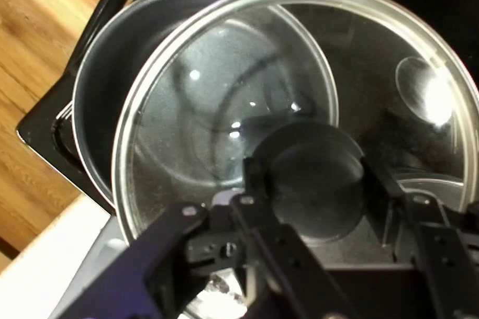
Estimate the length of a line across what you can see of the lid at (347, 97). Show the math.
Physical span ~ 17.7 cm
Edge pixels: (120, 118), (475, 86)
Span in pixels = sqrt((475 - 120)**2 + (118 - 86)**2) = 356 px
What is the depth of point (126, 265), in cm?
9.5
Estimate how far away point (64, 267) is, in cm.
45.3
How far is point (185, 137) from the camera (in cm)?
20.7
